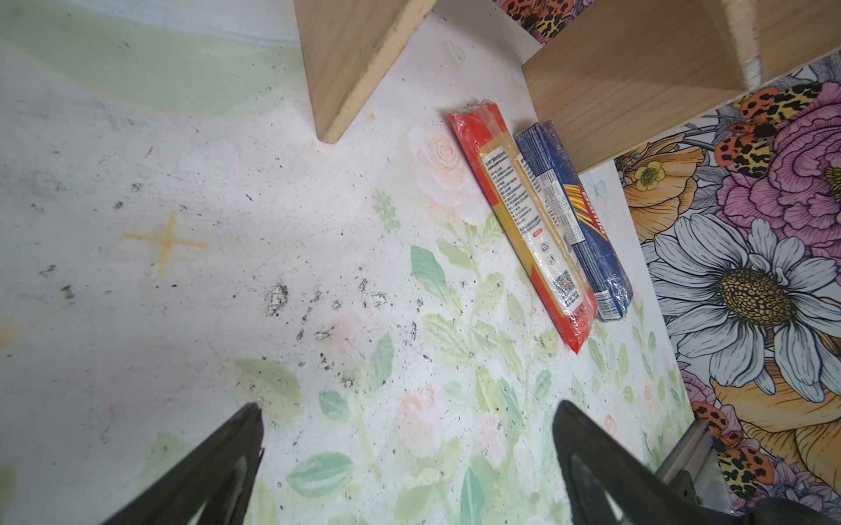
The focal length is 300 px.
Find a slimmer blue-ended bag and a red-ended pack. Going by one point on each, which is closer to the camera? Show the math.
Slimmer blue-ended bag: at (553, 173), depth: about 38.6 cm
Red-ended pack: at (500, 168), depth: about 31.4 cm
Comparison: 31.4 < 38.6
Answer: red-ended pack
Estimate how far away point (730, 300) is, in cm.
57.0
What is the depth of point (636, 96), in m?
0.375
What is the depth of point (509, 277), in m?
0.317
